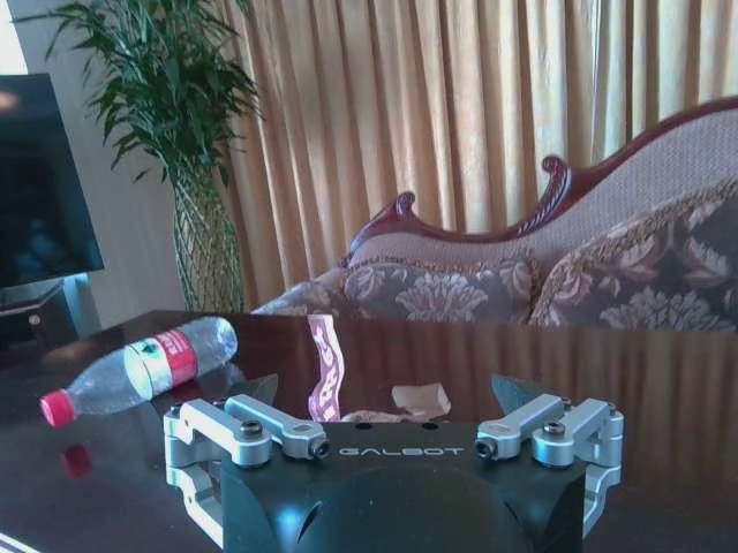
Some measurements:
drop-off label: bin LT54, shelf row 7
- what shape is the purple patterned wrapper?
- long, narrow wavy strip
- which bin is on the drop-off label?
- The label says bin LT54.
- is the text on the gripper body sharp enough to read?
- yes, readable
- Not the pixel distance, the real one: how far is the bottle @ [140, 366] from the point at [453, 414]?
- 1.1ft
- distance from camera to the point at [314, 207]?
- 8.7ft
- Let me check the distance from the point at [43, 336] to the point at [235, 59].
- 5.9ft
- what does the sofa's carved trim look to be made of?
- dark polished wood
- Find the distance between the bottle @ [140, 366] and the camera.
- 1.6ft
